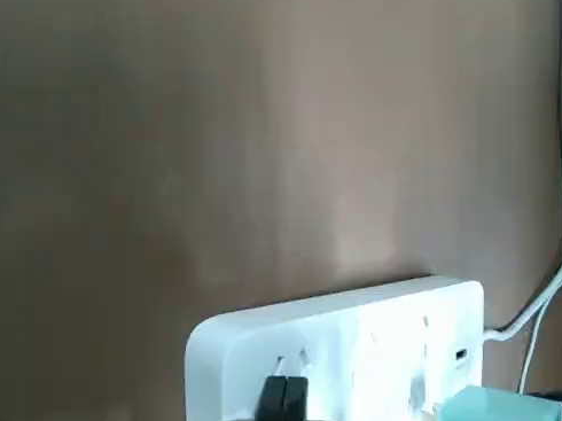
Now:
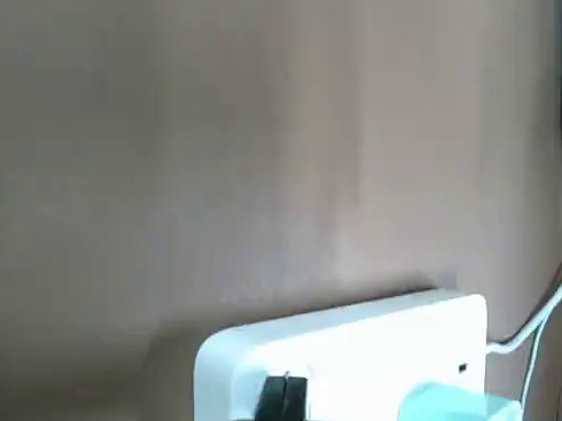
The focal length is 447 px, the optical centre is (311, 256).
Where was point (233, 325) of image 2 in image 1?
[226, 311]
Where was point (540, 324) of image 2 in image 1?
[540, 309]
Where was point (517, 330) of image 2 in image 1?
[515, 316]
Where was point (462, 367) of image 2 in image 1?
[460, 354]
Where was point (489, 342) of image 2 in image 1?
[486, 329]
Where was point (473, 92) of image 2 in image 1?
[468, 75]
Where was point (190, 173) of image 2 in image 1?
[179, 159]
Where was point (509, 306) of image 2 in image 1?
[507, 292]
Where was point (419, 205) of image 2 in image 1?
[414, 191]
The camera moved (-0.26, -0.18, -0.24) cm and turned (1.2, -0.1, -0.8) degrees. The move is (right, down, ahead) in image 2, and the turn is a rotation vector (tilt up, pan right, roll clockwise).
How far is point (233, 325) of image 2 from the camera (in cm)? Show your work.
Match in image 1: (226, 311)
Lens distortion: small
Without the rotation = (226, 311) rotated by (-1.2, 0.1, 0.8) degrees = (226, 319)
Shift in x = 226 − 233 = -7 px, too small to triangulate
Depth ≈ 17.9 cm
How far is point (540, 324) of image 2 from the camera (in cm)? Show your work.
Match in image 1: (540, 309)
Lens distortion: small
Without the rotation = (540, 309) rotated by (-1.2, 0.1, 0.8) degrees = (541, 322)
Shift in y = 322 − 324 = -2 px, too small to triangulate
Depth ≈ 41.0 cm
